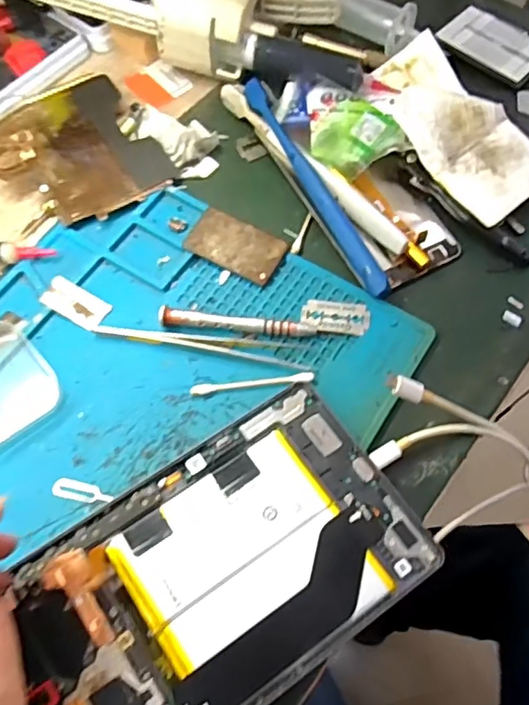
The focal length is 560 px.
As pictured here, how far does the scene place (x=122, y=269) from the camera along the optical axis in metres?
0.372

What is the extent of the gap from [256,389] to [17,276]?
170 millimetres

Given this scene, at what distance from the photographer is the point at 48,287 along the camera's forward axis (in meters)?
0.366

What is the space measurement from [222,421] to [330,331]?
86 millimetres

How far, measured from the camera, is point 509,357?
331 millimetres

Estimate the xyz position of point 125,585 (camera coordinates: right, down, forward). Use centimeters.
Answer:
(-7.0, 12.0, 27.5)

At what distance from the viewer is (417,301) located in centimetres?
35.6

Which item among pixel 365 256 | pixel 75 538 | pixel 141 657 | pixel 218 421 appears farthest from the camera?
pixel 365 256

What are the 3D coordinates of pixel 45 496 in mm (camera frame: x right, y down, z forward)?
(-118, 80, 305)

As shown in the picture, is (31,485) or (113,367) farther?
(113,367)

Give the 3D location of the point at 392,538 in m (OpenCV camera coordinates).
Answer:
(0.067, 0.099, 0.277)

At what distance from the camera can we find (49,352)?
13.69 inches

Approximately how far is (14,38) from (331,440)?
403 millimetres

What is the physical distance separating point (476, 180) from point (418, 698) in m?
0.961

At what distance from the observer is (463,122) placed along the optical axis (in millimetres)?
381

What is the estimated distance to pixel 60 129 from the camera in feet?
1.369

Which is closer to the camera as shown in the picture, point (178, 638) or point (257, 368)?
point (178, 638)

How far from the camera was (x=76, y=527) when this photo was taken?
294 millimetres

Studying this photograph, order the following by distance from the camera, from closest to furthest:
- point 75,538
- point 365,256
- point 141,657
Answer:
point 141,657
point 75,538
point 365,256

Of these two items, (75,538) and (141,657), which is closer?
(141,657)

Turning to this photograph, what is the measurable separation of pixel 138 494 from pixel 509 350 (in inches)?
9.24

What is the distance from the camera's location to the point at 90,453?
0.318m

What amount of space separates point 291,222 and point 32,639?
0.952ft
